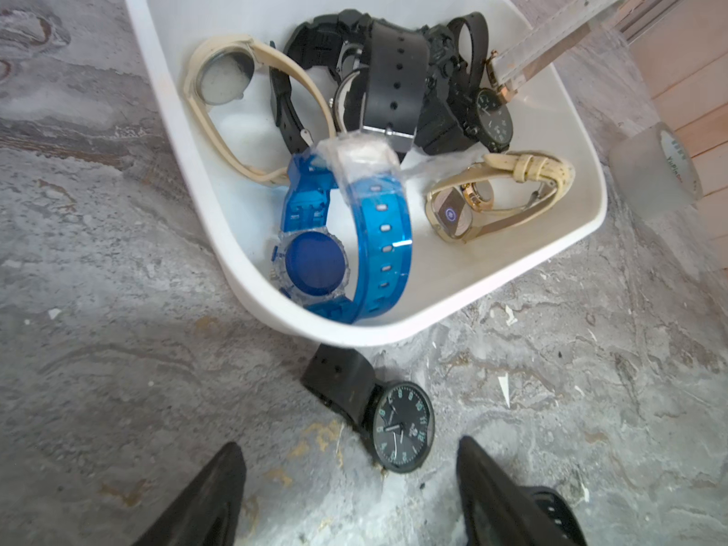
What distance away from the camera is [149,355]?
0.383 feet

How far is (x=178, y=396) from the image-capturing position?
118mm

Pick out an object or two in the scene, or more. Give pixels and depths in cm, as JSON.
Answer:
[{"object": "storage box", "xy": [395, 326], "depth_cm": 9.7}, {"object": "dark dial", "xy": [402, 428], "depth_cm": 15.1}]

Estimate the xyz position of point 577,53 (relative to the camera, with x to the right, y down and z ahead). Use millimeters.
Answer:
(290, -279, 437)

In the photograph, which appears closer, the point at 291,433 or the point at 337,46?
the point at 291,433

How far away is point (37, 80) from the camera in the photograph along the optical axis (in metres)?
0.124

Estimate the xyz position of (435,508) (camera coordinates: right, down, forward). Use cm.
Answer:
(3.6, 11.4, 15.7)

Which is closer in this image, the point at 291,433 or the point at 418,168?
the point at 291,433

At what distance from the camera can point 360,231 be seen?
9.1 cm

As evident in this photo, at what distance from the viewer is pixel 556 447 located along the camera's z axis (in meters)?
0.211

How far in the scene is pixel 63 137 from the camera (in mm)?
122

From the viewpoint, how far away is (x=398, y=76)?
4.41 inches

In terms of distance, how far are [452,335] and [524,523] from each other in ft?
0.438

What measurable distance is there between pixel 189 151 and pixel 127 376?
86 millimetres

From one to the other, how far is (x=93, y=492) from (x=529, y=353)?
0.245 m

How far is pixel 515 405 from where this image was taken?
0.204m

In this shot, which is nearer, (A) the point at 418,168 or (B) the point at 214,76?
(B) the point at 214,76

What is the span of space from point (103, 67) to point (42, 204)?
0.069 metres
